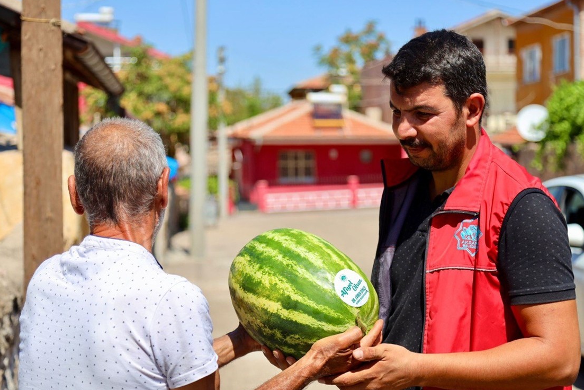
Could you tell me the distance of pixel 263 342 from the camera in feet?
7.14

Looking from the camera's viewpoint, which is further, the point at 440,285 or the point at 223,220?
the point at 223,220

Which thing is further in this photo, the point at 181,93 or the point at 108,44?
the point at 108,44

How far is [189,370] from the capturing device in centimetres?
167

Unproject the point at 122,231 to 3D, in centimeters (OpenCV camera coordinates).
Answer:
(-50, 11, 182)

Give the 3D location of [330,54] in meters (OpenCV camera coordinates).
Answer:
(3.18, -11.71, 50.95)

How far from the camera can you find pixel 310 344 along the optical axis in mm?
2044

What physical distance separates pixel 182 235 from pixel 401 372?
710 inches

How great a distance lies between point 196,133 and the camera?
44.7 feet

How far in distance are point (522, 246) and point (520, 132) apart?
44.9 ft

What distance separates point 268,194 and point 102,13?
1020 centimetres

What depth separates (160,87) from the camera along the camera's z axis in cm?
2043

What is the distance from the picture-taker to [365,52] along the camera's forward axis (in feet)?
170

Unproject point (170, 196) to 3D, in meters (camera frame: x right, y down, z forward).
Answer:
(-3.13, 0.03, 15.83)

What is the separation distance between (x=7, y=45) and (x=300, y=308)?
6.76 m

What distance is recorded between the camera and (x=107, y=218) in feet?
5.97

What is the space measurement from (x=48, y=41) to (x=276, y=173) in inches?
989

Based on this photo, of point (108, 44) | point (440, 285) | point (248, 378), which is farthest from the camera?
point (108, 44)

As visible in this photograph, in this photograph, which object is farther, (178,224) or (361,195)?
(361,195)

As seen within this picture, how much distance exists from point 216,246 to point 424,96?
14.4 meters

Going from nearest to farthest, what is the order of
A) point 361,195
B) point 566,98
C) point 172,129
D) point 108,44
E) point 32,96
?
point 32,96
point 566,98
point 172,129
point 108,44
point 361,195

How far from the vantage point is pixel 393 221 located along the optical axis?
2.30 metres

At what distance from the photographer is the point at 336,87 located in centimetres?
3174
